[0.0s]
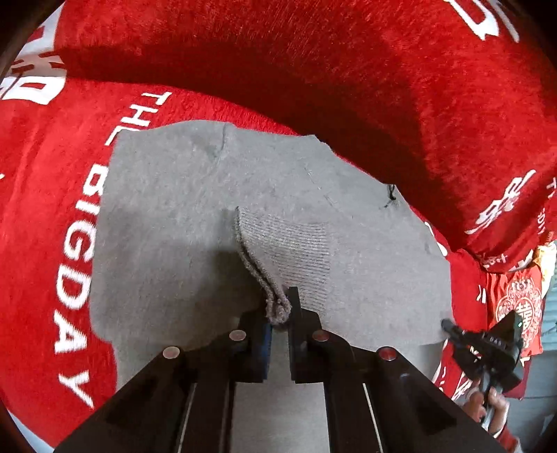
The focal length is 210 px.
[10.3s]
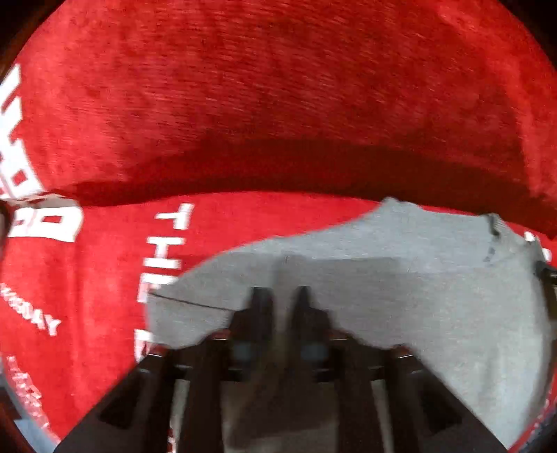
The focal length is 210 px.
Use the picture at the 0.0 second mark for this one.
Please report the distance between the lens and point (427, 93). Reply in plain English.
About 0.124 m from the camera.
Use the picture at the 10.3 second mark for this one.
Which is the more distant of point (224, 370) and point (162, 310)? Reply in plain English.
I think point (162, 310).
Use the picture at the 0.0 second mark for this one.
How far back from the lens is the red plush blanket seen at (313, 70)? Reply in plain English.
About 0.139 m from the camera.
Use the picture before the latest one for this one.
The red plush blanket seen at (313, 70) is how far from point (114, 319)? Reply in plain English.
~0.236 m
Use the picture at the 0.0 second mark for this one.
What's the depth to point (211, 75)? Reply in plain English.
Depth: 0.153 m.
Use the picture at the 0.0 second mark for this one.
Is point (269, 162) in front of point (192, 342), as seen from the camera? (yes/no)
No
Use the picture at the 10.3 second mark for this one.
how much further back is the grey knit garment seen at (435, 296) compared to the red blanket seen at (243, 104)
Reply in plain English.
Close to 0.024 m.
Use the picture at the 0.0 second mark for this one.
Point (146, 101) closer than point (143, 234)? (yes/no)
No
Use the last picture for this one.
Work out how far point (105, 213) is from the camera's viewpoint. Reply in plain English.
Its depth is about 0.167 m.
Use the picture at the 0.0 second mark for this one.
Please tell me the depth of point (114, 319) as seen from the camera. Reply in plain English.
It's roughly 0.097 m from the lens.
